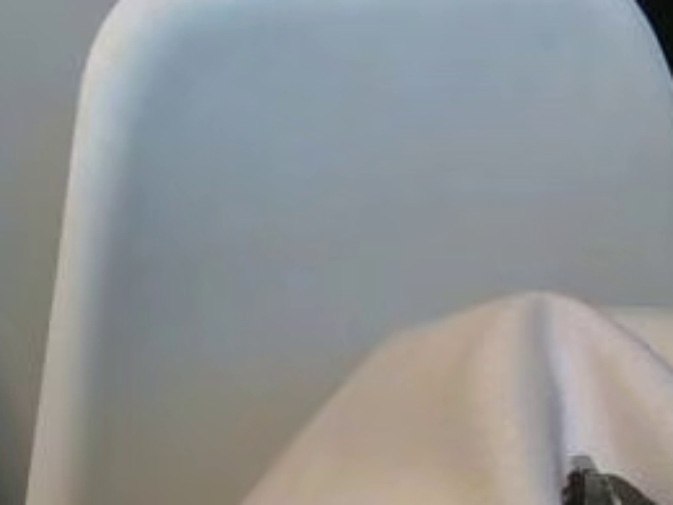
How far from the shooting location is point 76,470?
363mm

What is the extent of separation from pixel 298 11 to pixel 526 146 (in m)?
0.112

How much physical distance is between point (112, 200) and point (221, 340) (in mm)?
67

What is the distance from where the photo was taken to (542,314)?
4.90 inches

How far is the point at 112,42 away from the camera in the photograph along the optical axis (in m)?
0.371

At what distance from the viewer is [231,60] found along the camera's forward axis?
1.277 feet

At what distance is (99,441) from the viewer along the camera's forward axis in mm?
368

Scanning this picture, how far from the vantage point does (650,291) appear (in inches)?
18.52

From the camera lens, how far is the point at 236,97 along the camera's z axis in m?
0.391

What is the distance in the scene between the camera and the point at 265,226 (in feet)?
1.313

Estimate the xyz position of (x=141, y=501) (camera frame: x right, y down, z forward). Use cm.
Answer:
(-7.0, 9.0, 38.1)

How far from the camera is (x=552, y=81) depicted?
44.6 cm

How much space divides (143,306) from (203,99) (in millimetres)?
77

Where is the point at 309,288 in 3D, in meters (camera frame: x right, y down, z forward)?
(-0.010, 0.015, 0.412)

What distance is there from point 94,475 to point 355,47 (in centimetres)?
18.7

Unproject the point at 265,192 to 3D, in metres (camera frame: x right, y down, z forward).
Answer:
(-0.026, -0.022, 0.399)

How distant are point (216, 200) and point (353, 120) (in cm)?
6.6

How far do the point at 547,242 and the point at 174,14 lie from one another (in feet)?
0.599
